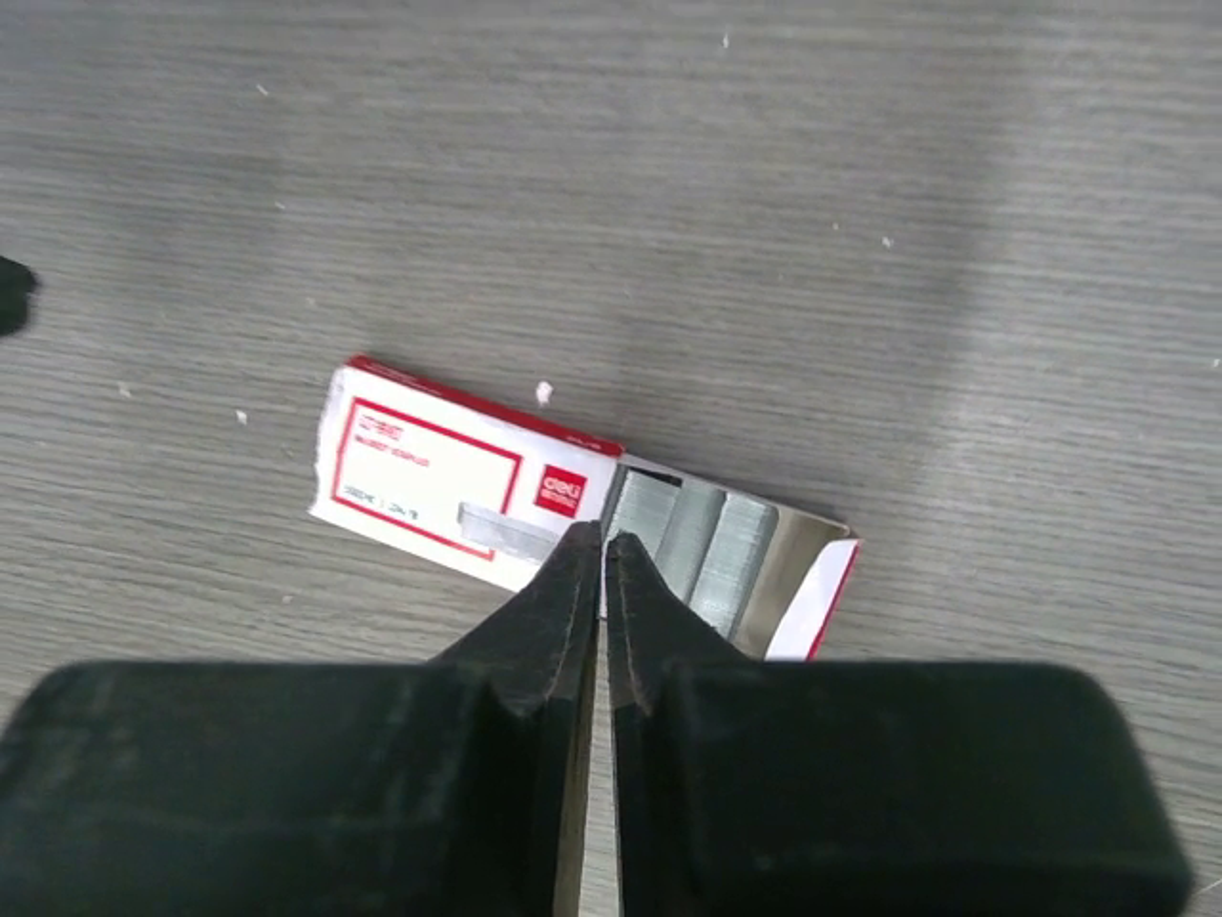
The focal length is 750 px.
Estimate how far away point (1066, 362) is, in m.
0.155
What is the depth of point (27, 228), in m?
0.191
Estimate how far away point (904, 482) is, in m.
0.166
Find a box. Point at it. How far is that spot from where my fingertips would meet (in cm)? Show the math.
Where the fingertips would meet: pixel (599, 548), depth ≈ 14.9 cm
Box: pixel (468, 482), depth ≈ 17.0 cm
Forward = object depth − fingertip depth = 17.0 − 14.9 = 2.1 cm
Right of the fingertips ≈ -3.0 cm
Down from the fingertips ≈ -1.2 cm
Straight-line distance = √(forward² + right² + down²) = √(2.1² + (-3.0)² + (-1.2)²) = 3.9 cm
